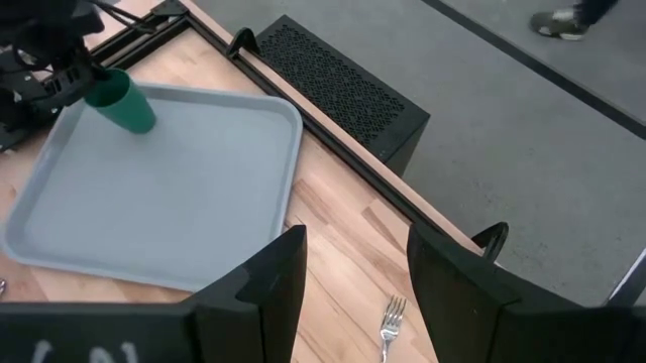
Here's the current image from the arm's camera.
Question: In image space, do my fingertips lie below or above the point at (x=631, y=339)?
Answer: The fingertips appear above the point at (x=631, y=339) in the photo.

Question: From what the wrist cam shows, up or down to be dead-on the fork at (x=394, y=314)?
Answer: Down in the wrist-cam view.

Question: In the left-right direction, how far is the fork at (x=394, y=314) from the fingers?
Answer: It's 3.6 in right.

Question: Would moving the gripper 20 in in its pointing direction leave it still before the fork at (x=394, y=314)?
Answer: No

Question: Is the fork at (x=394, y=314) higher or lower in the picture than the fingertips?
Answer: In the picture, the fork at (x=394, y=314) appears lower than the fingertips.

